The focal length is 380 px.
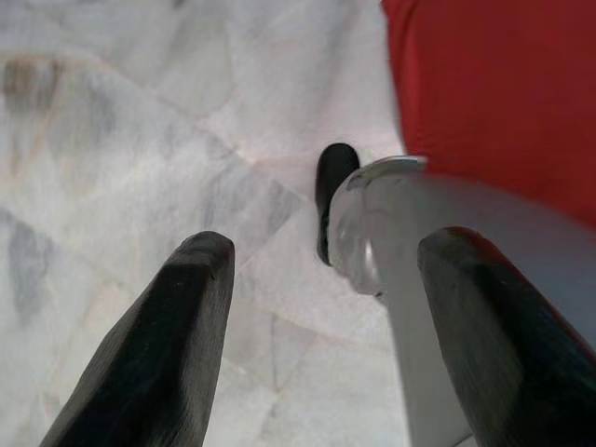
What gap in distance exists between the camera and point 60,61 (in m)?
0.600

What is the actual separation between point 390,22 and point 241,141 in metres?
0.283

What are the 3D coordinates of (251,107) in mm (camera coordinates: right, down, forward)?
(-75, -180, 595)

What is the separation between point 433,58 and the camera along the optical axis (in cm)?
48.0

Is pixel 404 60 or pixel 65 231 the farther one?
pixel 65 231

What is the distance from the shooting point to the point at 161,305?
0.064m

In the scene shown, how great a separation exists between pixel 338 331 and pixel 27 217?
22.36 inches

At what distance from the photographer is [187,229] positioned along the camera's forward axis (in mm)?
631

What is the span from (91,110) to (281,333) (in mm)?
483

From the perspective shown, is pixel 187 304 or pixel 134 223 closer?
pixel 187 304

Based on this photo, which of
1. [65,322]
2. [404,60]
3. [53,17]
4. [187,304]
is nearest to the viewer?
[187,304]

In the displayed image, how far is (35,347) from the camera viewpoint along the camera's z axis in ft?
2.240

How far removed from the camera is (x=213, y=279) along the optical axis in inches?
2.96

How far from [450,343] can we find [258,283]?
568 mm

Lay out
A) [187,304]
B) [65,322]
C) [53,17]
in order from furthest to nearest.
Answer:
[65,322] → [53,17] → [187,304]

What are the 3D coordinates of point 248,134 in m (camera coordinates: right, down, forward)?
(-0.082, -0.139, 0.601)

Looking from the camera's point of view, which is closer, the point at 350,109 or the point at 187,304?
the point at 187,304

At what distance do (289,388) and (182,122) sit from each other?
48.3 cm

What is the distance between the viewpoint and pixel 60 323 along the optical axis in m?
0.672

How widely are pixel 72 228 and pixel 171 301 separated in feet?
2.254

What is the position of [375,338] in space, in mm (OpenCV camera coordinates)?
(127, 195, 629)

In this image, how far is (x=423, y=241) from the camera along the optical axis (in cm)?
10.2

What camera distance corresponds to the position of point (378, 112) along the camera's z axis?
23.03 inches
